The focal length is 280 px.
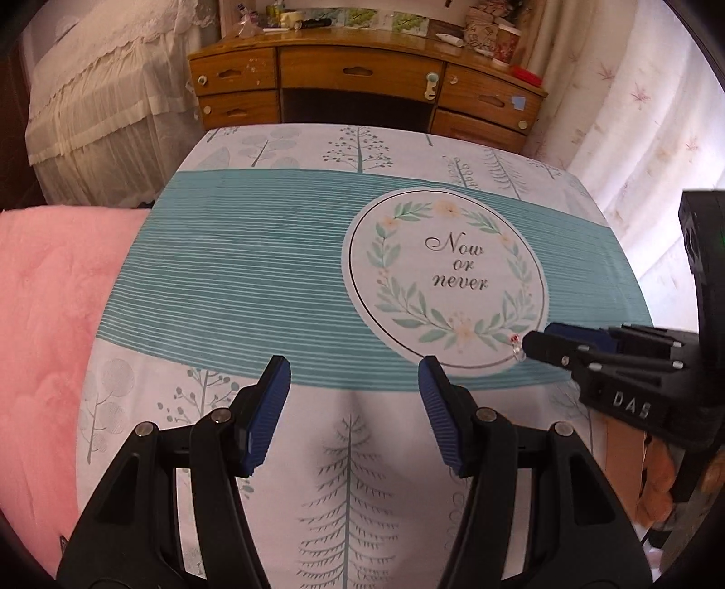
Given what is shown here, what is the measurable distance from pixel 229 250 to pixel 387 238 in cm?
14.4

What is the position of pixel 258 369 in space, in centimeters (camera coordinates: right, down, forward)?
(-6.8, 5.9, 18.0)

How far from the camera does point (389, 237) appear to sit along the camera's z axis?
251 millimetres

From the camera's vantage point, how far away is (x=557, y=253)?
0.861ft

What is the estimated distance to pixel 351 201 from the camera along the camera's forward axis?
273 mm

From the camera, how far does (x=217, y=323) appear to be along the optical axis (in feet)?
0.642

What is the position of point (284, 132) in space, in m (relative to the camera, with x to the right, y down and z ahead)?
(-0.101, -0.218, 0.346)

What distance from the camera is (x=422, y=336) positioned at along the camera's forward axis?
20.2 centimetres

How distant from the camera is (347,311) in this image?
209 millimetres

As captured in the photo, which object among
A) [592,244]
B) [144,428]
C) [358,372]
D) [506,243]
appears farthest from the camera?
[592,244]

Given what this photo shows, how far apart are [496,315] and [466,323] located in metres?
0.032

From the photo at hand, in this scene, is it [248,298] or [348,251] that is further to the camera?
[348,251]

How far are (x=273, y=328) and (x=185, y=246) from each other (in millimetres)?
131

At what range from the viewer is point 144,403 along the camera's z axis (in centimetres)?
15.3

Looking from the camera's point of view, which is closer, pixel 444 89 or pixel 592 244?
pixel 592 244

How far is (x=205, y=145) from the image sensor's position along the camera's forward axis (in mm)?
329

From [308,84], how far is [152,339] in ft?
2.798
